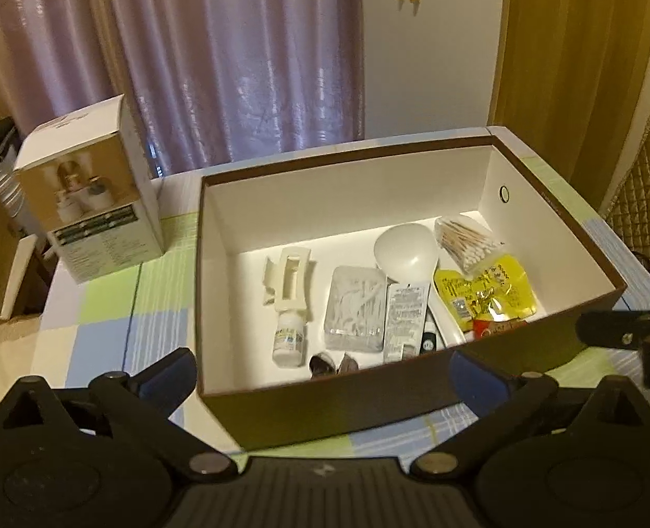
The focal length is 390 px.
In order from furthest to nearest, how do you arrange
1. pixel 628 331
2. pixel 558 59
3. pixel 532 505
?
pixel 558 59 > pixel 628 331 > pixel 532 505

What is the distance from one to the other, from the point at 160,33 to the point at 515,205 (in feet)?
4.128

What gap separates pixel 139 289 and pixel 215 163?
117.7cm

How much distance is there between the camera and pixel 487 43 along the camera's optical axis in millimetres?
586

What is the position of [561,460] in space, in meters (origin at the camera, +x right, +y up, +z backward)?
(0.042, -0.035, -0.052)

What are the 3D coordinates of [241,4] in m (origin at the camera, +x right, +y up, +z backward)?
(-0.288, 0.884, -1.078)

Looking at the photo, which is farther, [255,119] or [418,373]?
[255,119]

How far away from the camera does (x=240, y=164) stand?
2.037 ft

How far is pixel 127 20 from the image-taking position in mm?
974

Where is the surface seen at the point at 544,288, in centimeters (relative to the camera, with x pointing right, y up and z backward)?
(23.9, -2.8, -37.0)

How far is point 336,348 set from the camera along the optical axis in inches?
14.07

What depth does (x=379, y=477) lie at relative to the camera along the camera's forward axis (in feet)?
0.184

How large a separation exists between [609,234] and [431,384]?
40.6 cm

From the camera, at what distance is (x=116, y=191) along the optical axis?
36.9cm

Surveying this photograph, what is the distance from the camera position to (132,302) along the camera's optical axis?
412 mm

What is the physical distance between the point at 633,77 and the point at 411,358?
37.21 inches

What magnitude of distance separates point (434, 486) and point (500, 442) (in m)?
0.020

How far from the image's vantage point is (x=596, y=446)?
53 millimetres

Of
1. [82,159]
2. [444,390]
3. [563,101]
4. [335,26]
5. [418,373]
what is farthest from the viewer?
[335,26]

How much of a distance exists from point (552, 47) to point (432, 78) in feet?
1.097

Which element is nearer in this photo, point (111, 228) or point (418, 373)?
point (418, 373)

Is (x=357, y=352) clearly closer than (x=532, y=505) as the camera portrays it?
No

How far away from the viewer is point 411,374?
23.8 centimetres
